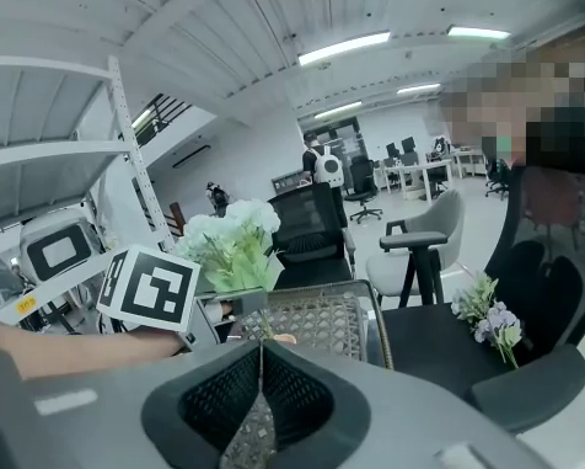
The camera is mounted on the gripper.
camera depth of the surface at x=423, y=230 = 1017 millimeters
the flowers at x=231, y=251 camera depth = 233 millimeters
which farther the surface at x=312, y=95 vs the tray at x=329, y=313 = the surface at x=312, y=95
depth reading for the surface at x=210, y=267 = 230 millimeters
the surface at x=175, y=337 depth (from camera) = 132 millimeters
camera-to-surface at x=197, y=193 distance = 4271 millimeters
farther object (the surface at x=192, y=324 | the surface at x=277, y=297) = the surface at x=277, y=297
